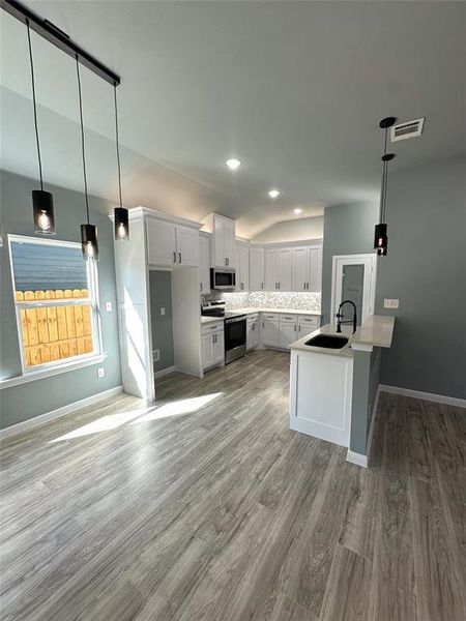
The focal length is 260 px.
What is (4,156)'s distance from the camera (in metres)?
2.50

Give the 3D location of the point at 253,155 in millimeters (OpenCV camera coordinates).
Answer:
(233, -1787, 3012)

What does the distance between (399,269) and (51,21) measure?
4054 millimetres

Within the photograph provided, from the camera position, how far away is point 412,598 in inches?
52.0

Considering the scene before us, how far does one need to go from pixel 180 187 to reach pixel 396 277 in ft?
10.9

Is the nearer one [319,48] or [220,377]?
[319,48]

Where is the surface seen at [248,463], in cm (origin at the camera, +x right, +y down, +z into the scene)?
(13, 137, 234)

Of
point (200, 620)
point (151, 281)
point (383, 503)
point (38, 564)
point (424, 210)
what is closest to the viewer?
point (200, 620)

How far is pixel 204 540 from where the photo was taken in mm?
1645

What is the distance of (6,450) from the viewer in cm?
257

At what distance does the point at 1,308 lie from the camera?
2.72 metres

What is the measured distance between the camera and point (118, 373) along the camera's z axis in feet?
12.8

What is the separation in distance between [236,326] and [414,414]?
3158 millimetres

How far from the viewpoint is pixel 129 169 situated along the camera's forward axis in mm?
3191

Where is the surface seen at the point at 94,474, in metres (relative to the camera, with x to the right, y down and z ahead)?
(-1.19, 1.41, 2.24)

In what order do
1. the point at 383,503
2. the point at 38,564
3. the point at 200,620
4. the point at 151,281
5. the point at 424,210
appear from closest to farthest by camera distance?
the point at 200,620, the point at 38,564, the point at 383,503, the point at 424,210, the point at 151,281

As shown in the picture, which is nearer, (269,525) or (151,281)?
(269,525)

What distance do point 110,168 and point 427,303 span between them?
433 centimetres

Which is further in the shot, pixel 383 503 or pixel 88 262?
pixel 88 262

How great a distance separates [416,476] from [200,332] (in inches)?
125

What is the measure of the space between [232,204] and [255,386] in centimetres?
325

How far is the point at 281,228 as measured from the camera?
6348 mm

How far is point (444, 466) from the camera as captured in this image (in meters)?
2.24
